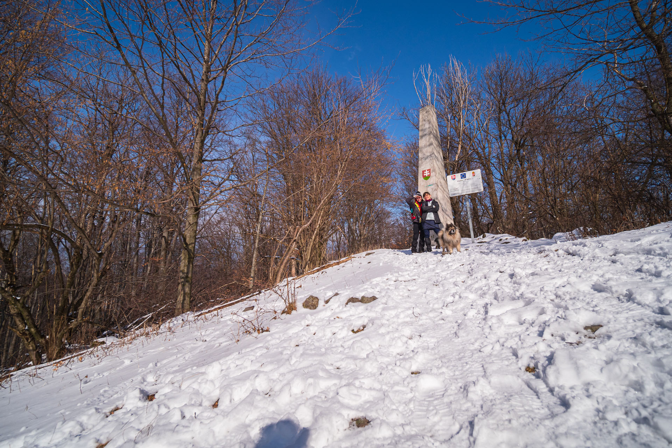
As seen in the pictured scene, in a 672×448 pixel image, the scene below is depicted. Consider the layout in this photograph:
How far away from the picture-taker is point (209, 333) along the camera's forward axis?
4266 mm

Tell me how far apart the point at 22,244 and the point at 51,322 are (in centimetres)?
961

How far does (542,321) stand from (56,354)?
814 cm

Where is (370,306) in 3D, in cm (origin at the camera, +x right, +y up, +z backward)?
(45, -107, -366)

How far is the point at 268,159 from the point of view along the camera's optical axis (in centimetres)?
1152

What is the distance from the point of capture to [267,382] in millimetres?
2281

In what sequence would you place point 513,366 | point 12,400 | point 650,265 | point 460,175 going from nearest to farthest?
point 513,366 < point 650,265 < point 12,400 < point 460,175

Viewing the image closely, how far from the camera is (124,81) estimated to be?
880 cm

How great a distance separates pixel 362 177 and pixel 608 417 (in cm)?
1117

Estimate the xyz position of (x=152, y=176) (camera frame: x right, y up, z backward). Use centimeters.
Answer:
(-517, 133, -795)

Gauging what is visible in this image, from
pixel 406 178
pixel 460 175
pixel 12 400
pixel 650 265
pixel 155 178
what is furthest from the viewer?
pixel 406 178

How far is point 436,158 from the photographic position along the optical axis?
9.85 m

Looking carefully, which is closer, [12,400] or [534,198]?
[12,400]

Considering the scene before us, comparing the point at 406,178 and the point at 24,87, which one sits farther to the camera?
the point at 406,178

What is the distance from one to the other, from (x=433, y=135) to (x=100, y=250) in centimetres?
1018

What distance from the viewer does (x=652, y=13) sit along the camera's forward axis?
167 inches

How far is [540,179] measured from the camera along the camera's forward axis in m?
9.65

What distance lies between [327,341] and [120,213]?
21.1 ft

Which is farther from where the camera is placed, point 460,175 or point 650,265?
point 460,175

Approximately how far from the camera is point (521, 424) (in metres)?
1.53

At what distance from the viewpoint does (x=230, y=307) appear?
19.9 ft

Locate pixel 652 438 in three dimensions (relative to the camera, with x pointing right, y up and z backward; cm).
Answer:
(142, -96, -126)

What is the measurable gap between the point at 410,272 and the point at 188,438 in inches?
165
